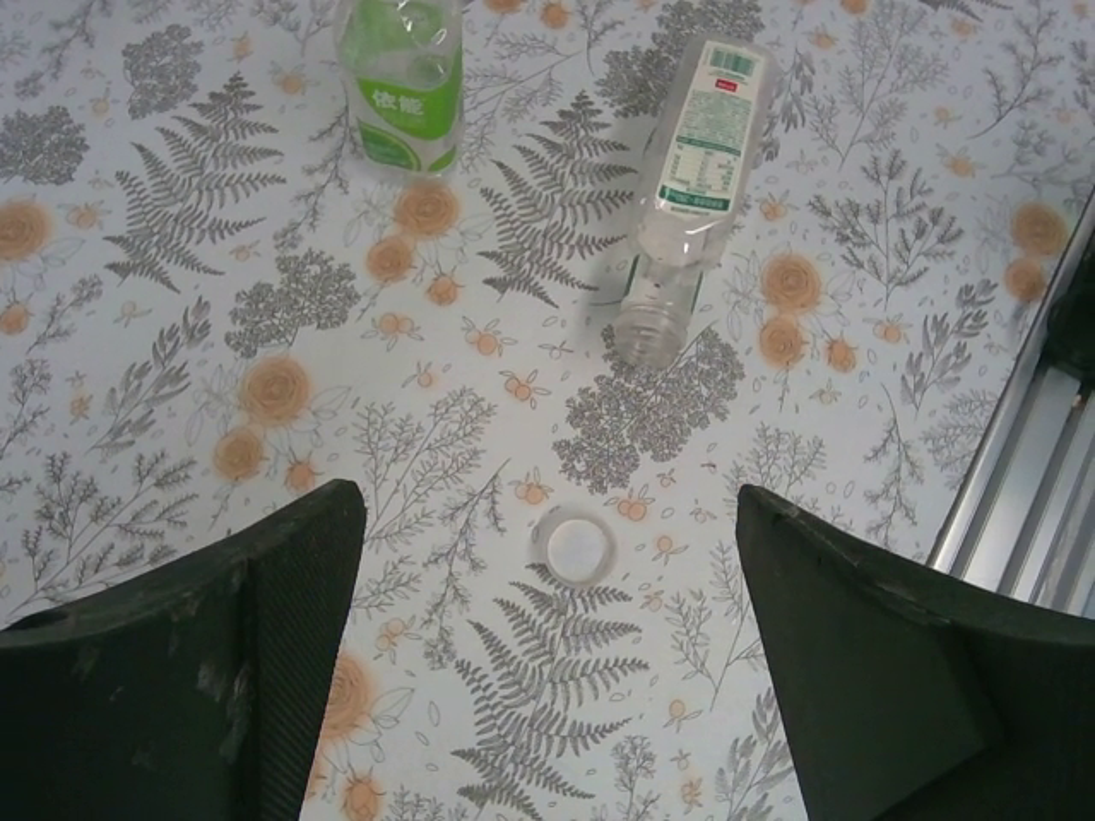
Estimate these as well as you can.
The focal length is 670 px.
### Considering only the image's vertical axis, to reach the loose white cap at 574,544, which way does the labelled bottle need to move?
down

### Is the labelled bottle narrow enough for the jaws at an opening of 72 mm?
yes

